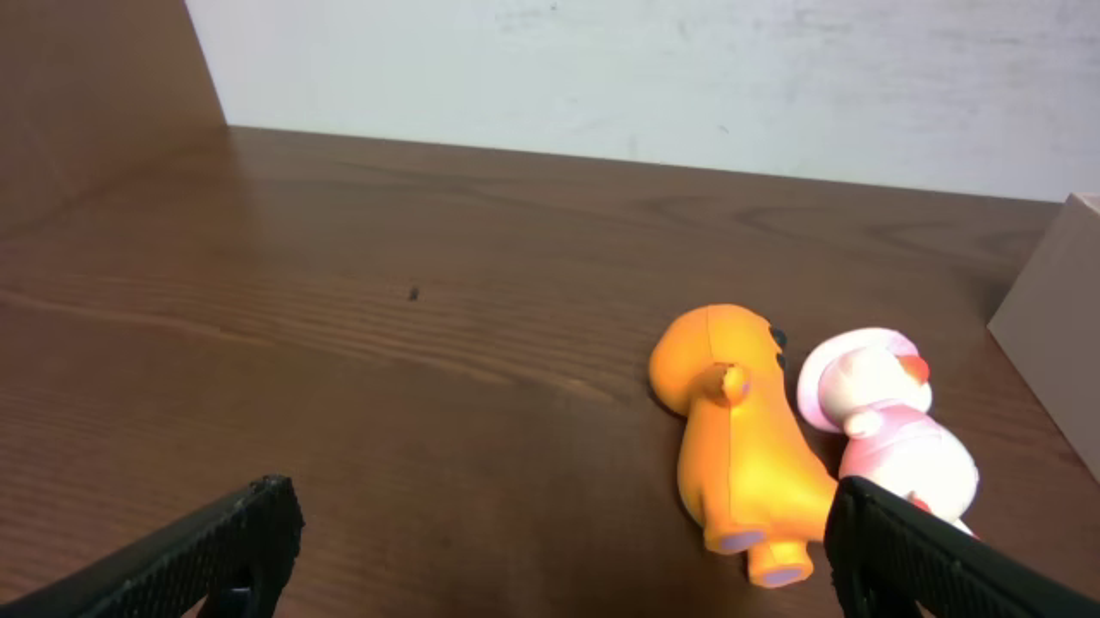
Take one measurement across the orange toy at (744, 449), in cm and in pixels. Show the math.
Real size ~ 13.3 cm
Endpoints: (695, 309), (791, 583)
Apparent size = sqrt((791 - 695)**2 + (583 - 309)**2) = 290 px
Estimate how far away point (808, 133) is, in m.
0.55
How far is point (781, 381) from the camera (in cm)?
26.9
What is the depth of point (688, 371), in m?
0.28
